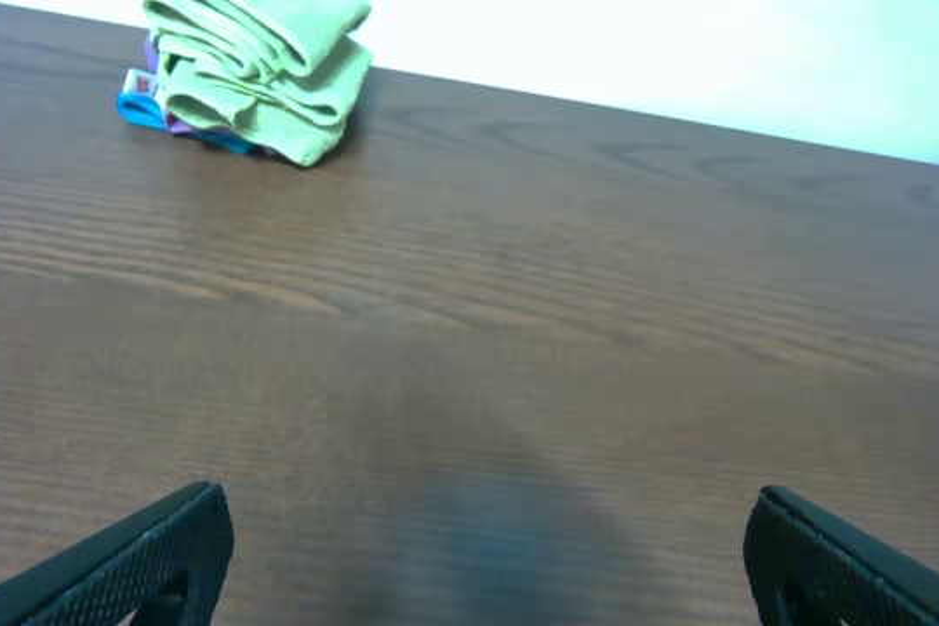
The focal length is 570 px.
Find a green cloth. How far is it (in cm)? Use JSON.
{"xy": [265, 66], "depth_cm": 36.7}
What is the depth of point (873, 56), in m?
0.58
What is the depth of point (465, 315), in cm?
33.0
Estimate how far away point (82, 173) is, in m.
0.36
